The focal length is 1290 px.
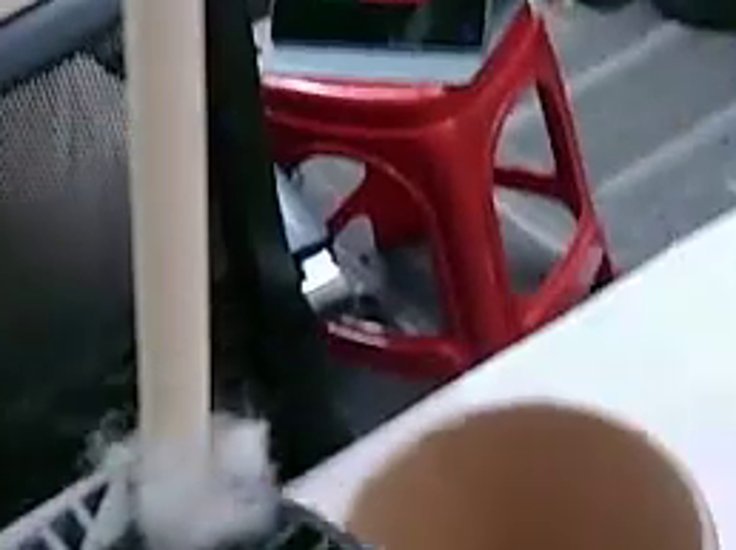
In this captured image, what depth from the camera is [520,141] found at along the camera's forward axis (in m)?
1.608

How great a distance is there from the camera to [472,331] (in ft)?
4.283

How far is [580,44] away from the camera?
188.0cm

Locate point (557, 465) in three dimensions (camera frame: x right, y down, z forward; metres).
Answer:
(0.044, 0.044, 0.312)

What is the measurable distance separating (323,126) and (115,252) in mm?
660

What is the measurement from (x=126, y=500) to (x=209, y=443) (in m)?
0.010

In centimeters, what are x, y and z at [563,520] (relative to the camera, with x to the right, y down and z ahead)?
(4.6, 5.8, 31.9)

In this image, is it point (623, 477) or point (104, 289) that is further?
point (104, 289)

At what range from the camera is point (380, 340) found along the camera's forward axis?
1360 mm

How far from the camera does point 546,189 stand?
4.935 feet

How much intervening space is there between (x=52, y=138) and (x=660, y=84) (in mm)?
1279

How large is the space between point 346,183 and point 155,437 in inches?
51.16

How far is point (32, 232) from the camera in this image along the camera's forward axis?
65.1cm

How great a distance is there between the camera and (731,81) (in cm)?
176.3

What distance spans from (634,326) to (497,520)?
25.6 cm

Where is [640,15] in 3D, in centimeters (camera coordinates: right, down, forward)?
(38.4, -37.0, 190.0)

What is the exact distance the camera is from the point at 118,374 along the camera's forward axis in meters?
0.734

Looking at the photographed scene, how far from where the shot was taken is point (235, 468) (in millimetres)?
129
